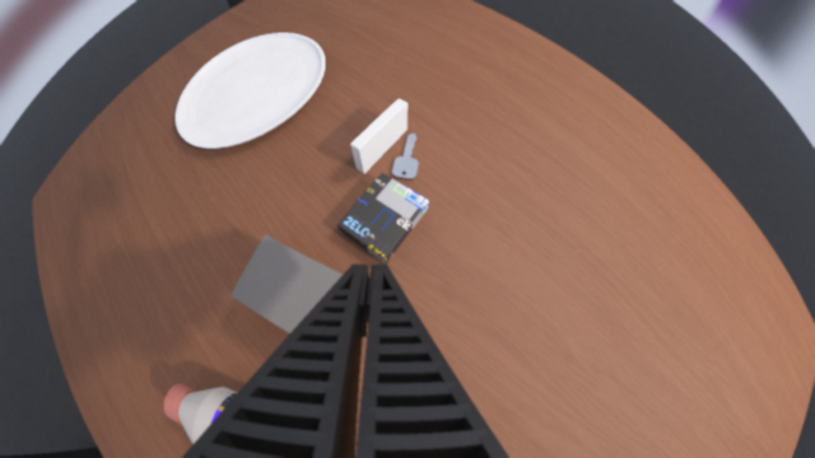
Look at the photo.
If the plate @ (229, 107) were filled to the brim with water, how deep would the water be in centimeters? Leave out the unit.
1.1
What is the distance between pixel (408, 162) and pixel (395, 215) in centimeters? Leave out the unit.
5.9
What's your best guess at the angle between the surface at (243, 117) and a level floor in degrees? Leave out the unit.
0
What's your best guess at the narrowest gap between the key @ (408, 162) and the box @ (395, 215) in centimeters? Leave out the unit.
0.9
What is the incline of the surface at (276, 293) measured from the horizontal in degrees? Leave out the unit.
0
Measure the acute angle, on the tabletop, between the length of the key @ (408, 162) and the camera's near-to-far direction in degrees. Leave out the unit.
10
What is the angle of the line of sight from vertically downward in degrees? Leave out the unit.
22
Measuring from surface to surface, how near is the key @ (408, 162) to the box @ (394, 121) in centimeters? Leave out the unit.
0.6
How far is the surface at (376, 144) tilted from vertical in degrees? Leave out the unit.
0
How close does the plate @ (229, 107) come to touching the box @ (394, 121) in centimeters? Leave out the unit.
8.8
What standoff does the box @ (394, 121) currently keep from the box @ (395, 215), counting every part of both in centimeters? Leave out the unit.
1.8
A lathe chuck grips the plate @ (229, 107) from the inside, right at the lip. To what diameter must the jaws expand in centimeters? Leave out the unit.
18.4
